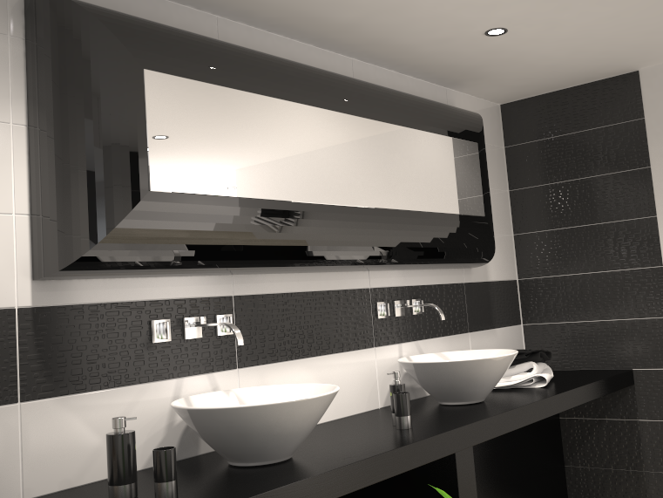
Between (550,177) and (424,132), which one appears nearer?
(424,132)

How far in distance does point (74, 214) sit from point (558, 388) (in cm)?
248

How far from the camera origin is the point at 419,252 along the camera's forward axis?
144 inches

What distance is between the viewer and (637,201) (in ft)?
14.1

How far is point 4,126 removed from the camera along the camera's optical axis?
2.38 m

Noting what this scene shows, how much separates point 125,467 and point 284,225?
1061mm

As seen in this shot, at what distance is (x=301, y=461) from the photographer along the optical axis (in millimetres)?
2523

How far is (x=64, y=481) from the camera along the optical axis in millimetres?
2421

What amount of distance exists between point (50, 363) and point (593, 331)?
3148 mm

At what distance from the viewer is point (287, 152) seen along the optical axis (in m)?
2.94

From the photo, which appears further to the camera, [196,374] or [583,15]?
[583,15]

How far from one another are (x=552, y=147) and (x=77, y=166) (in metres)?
3.13

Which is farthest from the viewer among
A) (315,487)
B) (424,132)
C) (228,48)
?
(424,132)

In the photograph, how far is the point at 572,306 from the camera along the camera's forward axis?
4.55m

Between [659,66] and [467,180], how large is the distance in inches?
53.1

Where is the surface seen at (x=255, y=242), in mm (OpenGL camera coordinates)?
(-274, 23, -2819)

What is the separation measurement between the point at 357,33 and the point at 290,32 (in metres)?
0.30

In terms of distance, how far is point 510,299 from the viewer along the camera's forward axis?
15.4ft

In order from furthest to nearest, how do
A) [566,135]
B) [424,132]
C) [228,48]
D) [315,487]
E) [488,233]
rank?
[566,135], [488,233], [424,132], [228,48], [315,487]

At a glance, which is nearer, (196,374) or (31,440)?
(31,440)

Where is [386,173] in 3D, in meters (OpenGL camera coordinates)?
(0.24, 0.34, -3.41)

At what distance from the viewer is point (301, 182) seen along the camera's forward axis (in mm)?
2981

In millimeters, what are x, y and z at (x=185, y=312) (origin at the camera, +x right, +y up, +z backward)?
(-527, -228, -2825)
